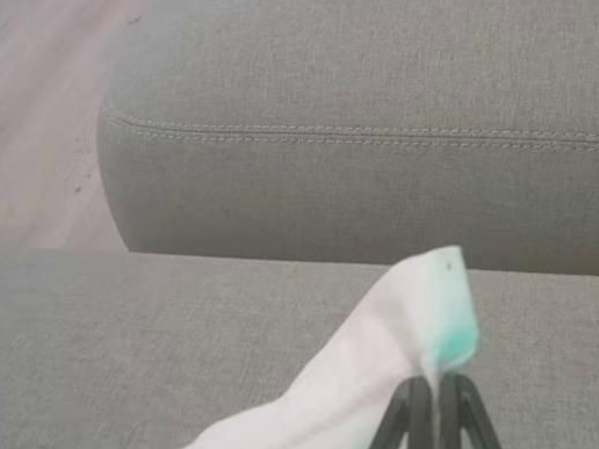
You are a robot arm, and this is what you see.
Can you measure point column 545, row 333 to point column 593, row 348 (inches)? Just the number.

0.8

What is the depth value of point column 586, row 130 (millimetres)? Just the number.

354

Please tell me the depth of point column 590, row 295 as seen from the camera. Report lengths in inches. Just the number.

9.3

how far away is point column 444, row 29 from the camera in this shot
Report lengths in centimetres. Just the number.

42.6

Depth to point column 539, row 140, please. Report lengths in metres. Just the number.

0.362

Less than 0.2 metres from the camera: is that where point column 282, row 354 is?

no

